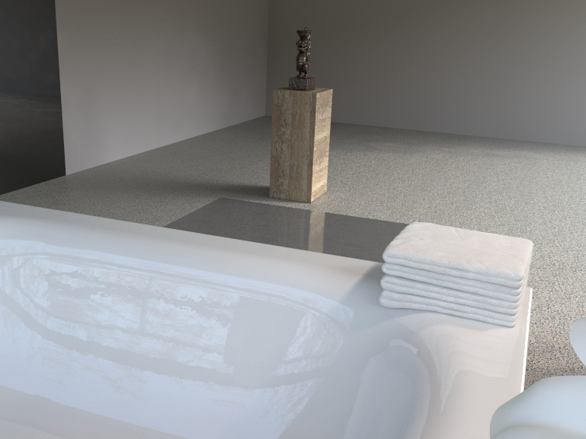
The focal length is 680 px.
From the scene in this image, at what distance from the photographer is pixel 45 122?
4506 millimetres

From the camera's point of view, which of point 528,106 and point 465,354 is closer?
point 465,354

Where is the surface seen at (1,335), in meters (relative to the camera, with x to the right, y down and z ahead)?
(-0.86, 0.35, 1.99)

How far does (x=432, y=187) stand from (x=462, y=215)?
725 mm

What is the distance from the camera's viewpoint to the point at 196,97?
6431 mm

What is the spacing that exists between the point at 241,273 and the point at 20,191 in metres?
2.99

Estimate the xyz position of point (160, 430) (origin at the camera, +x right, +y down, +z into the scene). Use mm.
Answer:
(-352, 561, 1778)

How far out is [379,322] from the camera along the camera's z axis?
1615 mm

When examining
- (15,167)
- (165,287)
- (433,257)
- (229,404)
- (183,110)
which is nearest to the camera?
(433,257)

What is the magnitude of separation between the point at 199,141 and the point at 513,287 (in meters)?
5.08

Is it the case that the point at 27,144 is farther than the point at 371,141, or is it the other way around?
the point at 371,141

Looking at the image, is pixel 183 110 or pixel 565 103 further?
pixel 565 103

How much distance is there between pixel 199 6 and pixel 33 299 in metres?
4.77

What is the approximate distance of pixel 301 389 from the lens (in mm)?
1704

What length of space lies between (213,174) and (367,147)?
190 centimetres

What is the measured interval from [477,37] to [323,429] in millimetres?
6200

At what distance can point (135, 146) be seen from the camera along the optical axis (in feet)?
18.2

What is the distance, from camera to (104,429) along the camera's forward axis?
181 centimetres

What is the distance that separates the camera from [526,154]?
20.8ft

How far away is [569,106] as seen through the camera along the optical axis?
6.90 metres

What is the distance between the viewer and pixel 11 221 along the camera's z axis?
2077 mm

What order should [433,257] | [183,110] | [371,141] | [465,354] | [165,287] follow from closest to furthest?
[465,354] < [433,257] < [165,287] < [183,110] < [371,141]

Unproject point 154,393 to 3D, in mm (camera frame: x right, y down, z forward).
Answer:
(-378, 475, 1825)
